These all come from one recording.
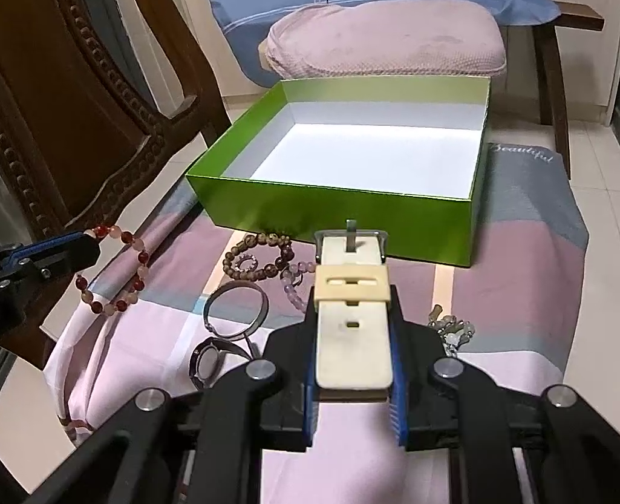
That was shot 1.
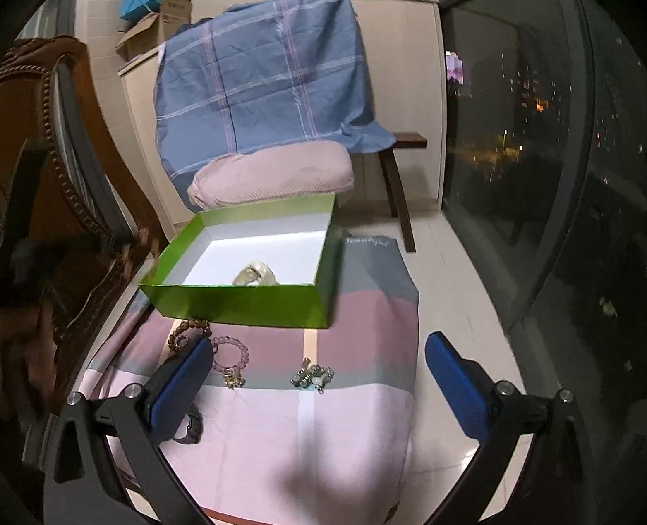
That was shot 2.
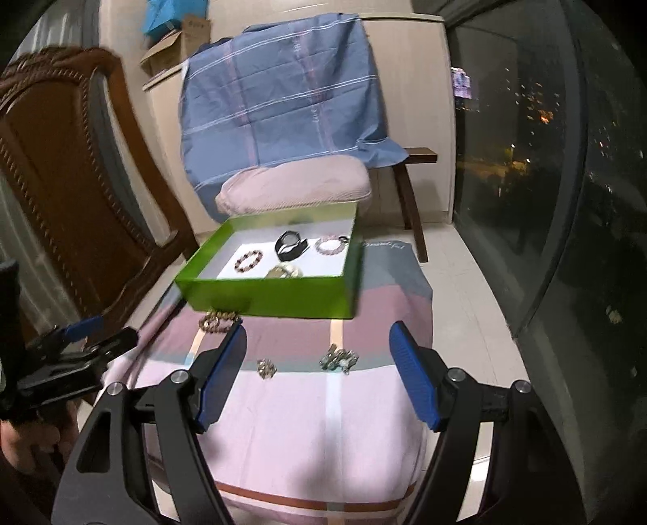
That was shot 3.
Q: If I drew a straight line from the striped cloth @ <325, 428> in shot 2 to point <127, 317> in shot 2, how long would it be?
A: 34.2 cm
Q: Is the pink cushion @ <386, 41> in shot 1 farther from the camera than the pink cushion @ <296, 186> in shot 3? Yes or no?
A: no
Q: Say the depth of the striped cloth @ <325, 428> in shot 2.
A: 19.6 cm
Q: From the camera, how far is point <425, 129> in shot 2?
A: 95.1 cm
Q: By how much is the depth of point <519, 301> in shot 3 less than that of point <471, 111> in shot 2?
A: 13.8 cm
